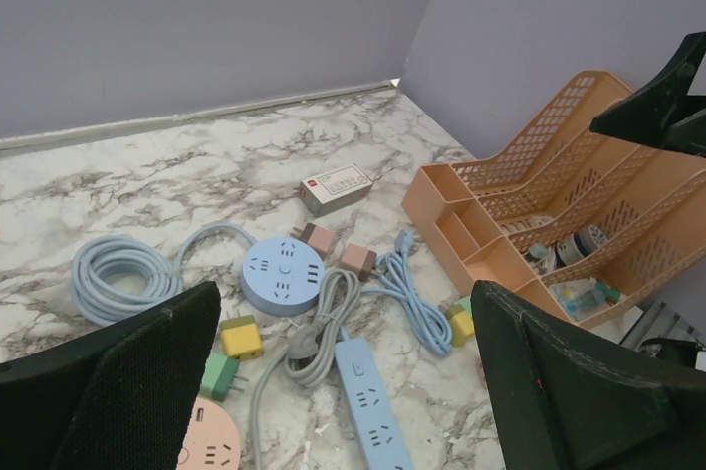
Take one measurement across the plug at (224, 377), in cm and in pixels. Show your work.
Actual size ≈ 4.3 cm
Endpoints: (217, 400), (230, 359)
Apparent size = √((230 − 217)² + (400 − 359)²) = 43 px
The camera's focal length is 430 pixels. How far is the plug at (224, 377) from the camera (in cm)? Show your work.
Distance = focal length × actual size / apparent size = 430 × 4.3 / 43 = 43.0 cm
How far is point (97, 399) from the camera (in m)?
0.080
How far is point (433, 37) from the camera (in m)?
0.981
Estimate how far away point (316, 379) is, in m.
0.483
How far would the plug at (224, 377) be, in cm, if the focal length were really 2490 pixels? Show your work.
Distance = focal length × actual size / apparent size = 2490 × 4.3 / 43 = 249.0 cm
